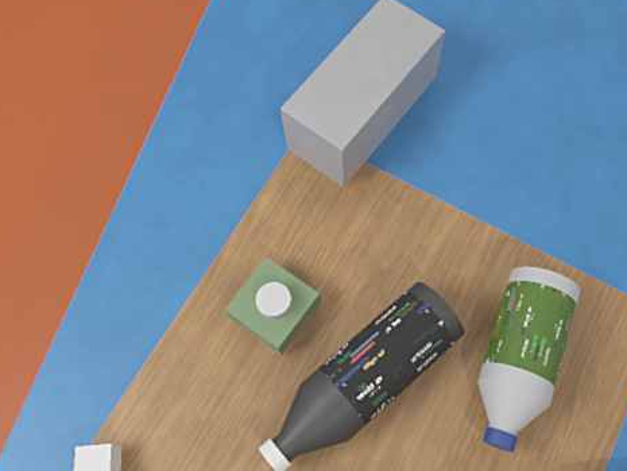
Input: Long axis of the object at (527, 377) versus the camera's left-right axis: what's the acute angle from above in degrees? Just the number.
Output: 68
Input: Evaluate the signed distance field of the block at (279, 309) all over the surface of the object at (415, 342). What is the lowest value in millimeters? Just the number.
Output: 40
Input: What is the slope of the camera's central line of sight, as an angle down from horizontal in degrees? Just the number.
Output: 69
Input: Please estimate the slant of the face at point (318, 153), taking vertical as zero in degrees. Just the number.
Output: 0
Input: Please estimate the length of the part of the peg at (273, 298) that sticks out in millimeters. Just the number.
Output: 17
